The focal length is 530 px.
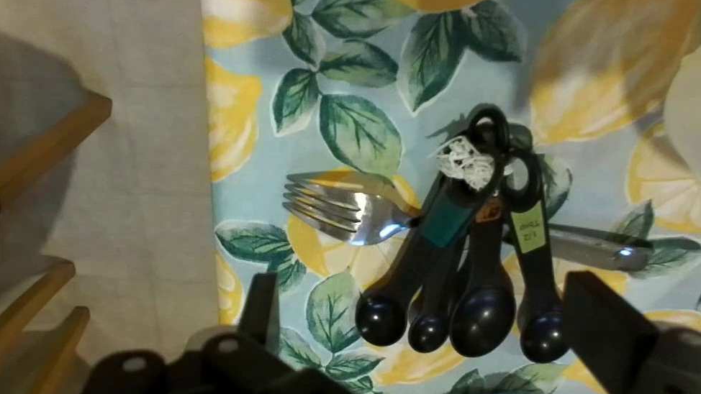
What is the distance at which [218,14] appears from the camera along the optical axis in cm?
24.2

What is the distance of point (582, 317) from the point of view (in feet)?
0.489

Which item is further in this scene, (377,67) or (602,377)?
(377,67)

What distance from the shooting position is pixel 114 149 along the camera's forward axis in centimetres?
106.3

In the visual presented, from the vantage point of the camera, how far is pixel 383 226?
0.926ft

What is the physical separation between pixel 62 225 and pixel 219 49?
107.4 centimetres

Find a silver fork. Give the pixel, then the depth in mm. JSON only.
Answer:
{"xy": [374, 218], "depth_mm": 281}

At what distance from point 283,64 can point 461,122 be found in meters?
0.090

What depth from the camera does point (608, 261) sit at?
0.294 m

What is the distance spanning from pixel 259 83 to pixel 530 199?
0.473ft

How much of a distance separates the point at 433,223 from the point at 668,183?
0.122 m

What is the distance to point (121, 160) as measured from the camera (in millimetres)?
1074

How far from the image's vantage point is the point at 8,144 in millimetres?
1058

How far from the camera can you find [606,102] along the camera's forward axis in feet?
0.854

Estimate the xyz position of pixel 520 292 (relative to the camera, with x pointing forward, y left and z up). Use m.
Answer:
(0.308, -0.098, -0.056)

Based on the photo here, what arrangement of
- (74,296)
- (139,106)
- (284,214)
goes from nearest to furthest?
(284,214), (139,106), (74,296)

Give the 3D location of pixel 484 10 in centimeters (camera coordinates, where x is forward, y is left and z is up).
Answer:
(24.2, -5.9, 8.2)

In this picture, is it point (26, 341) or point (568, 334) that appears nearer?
point (568, 334)
